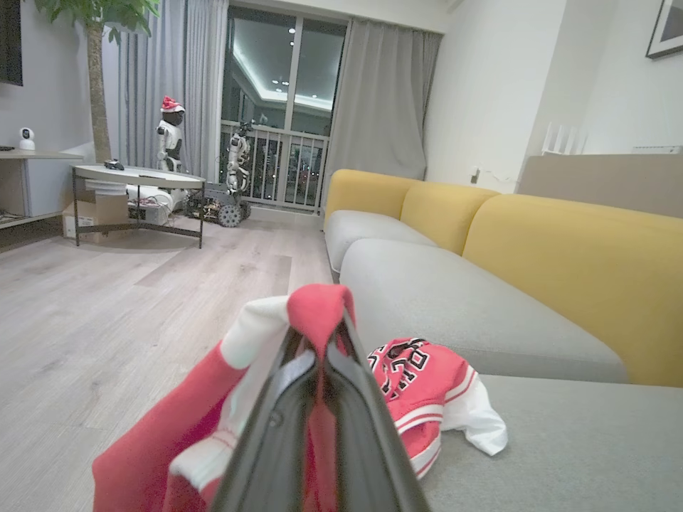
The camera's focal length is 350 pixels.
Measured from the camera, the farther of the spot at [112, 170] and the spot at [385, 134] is the spot at [385, 134].
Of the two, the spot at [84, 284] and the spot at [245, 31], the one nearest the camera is the spot at [84, 284].
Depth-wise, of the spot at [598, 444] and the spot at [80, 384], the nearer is the spot at [598, 444].
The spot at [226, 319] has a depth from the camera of 1.5 metres.
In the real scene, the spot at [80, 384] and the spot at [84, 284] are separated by 0.8 metres, point to point.
